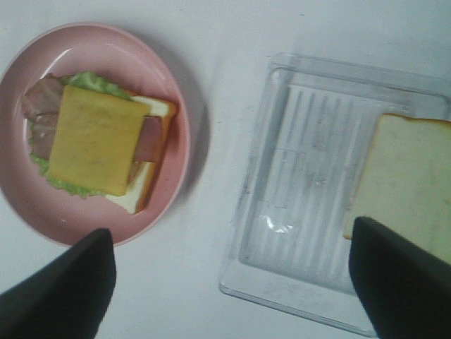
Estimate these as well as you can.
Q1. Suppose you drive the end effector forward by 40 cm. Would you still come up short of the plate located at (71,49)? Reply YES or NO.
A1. NO

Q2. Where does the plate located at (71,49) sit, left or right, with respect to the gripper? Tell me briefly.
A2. It's left for the plate located at (71,49).

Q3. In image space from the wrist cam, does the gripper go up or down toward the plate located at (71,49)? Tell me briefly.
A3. Up, as the camera sees it.

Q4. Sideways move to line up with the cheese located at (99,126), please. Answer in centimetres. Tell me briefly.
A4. 10.9 cm to the left.

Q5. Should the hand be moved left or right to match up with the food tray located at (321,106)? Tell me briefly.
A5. right

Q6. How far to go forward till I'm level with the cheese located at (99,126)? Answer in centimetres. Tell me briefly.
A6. 20.9 cm more.

